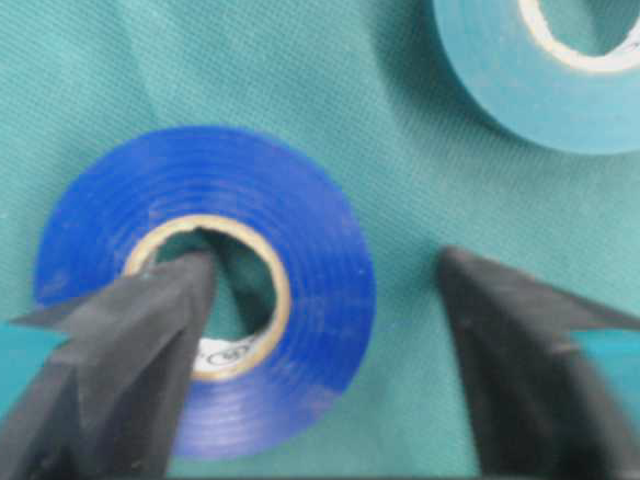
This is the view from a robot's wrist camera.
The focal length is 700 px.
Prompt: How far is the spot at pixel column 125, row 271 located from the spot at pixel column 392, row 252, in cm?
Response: approx. 6.3 cm

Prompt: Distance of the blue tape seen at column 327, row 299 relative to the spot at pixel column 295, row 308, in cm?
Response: approx. 0.7 cm

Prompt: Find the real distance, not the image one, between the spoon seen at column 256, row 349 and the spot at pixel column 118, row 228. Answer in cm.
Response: spoon not found

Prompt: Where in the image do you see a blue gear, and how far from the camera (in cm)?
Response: can't see any blue gear

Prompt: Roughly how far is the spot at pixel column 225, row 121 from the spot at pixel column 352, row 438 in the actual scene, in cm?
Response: approx. 8.5 cm

